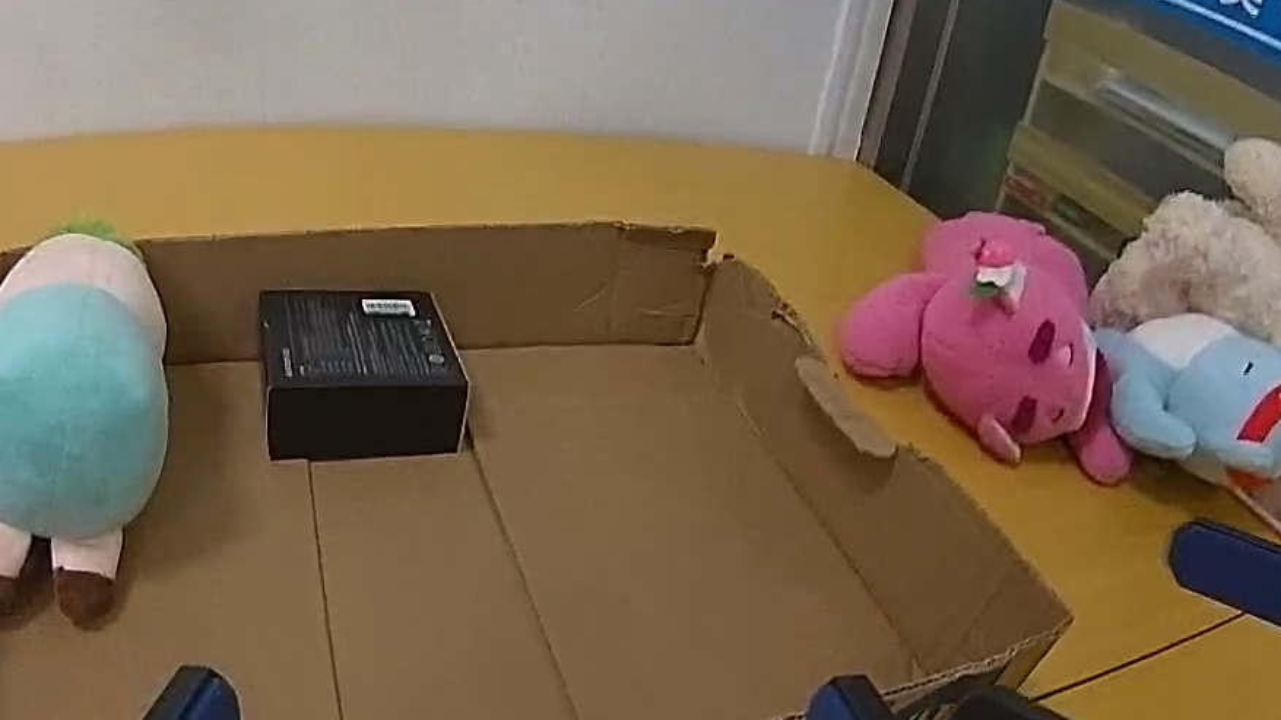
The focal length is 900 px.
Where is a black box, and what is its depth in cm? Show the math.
Position in the image: (361, 368)
Endpoints: (261, 377), (464, 368)
Span in pixels = √((464 − 261)² + (377 − 368)²) = 203 px
Actual span ≈ 10.0 cm
Distance = focal length × actual span / span in pixels = 900 × 10.0 / 203 = 44.3 cm
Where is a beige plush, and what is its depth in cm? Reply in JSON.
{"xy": [1217, 241], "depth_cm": 49.2}
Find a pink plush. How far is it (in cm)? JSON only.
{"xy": [996, 320], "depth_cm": 50.2}
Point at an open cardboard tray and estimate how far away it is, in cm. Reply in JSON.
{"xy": [863, 433], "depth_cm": 40.2}
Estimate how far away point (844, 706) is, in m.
0.10
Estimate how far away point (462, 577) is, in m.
0.39
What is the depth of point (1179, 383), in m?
0.49
